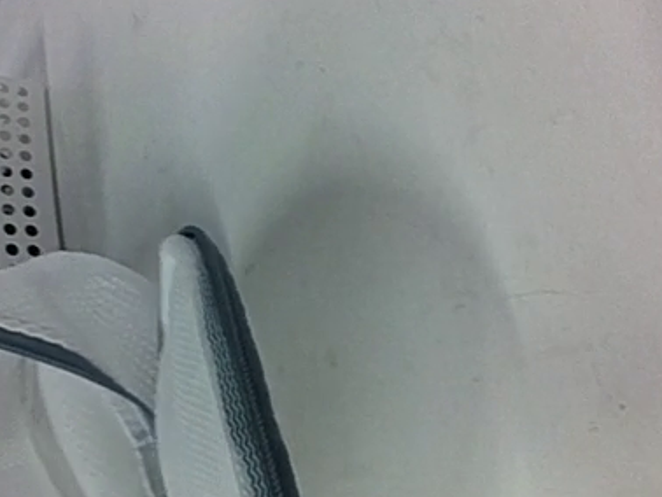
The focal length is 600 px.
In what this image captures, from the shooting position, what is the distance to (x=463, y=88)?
0.177 meters

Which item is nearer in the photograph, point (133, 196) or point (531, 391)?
point (531, 391)

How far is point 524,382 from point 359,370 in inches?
2.40

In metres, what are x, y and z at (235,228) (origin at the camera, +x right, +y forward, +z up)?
(-0.040, 0.250, 0.009)

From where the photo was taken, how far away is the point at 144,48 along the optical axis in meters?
0.315

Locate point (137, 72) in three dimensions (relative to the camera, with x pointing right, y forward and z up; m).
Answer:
(-0.107, 0.318, 0.101)

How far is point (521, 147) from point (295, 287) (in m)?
0.101

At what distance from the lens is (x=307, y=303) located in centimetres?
22.0

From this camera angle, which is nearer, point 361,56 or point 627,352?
point 627,352

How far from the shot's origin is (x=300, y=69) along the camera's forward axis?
0.227 meters

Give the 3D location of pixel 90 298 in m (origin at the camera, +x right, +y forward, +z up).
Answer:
(-0.085, 0.200, -0.016)

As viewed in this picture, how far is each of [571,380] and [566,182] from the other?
0.053 metres

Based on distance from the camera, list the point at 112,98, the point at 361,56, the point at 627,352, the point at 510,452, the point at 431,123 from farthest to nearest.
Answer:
the point at 112,98
the point at 361,56
the point at 431,123
the point at 510,452
the point at 627,352

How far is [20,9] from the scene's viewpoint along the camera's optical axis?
1.649 ft

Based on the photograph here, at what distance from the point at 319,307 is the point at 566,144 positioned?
10.4 cm

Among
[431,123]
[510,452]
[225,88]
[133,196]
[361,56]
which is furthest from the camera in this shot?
[133,196]

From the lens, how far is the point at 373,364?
7.79 inches

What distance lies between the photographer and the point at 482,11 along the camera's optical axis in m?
0.173

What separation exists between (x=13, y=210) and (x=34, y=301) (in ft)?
0.684

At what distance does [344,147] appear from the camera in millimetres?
210

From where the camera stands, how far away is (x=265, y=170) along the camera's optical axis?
23.9 cm

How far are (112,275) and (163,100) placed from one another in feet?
0.398
